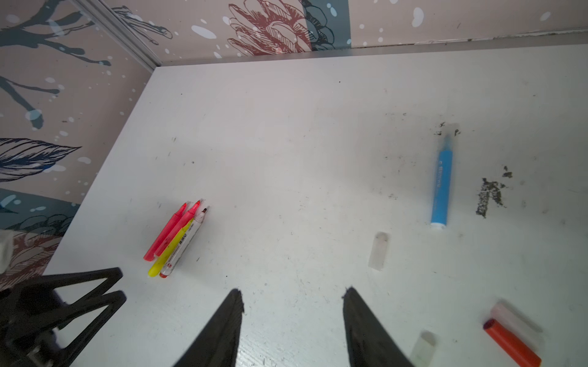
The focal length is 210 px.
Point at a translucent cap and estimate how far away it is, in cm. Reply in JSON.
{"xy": [515, 317], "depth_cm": 21.0}
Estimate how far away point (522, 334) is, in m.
0.205
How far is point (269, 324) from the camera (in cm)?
28.7
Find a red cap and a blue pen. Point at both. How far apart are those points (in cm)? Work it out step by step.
Red cap: pixel (512, 345), depth ≈ 19.6 cm
Blue pen: pixel (442, 187), depth ≈ 25.8 cm
Difference across the image ≈ 14.0 cm
Depth difference = 25.8 - 19.6 = 6.2 cm
Total distance = √(difference across the image² + depth difference²) = √(14.0² + 6.2²) = 15.3 cm
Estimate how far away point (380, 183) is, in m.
0.299
